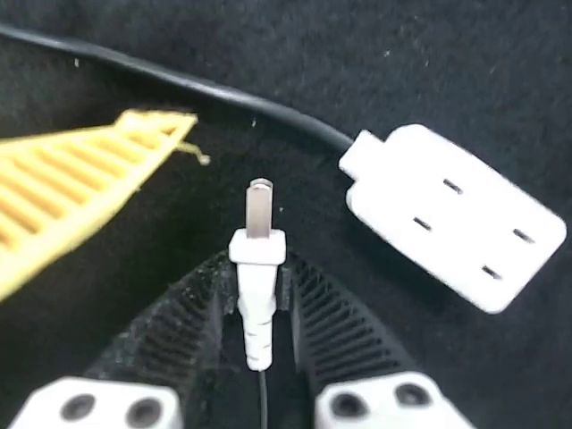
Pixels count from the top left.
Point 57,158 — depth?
6.0 cm

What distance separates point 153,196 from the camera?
12.1 cm

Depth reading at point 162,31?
11.3 cm

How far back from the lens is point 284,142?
11.8 cm

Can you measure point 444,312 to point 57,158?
11.5 cm

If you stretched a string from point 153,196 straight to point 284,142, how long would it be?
4.2 cm

